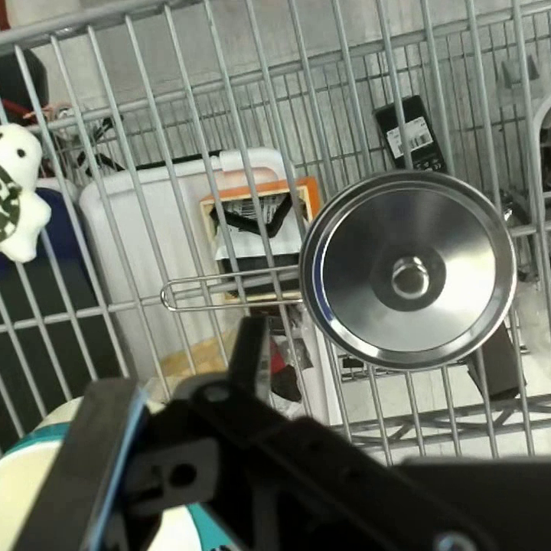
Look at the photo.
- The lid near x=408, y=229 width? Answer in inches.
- Maybe 4.3 inches.
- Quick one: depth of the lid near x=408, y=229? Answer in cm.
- Maybe 27.7 centimeters.
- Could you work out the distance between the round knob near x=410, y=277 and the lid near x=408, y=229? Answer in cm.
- The distance is about 2.4 centimeters.
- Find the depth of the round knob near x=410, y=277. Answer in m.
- Close to 0.281 meters.
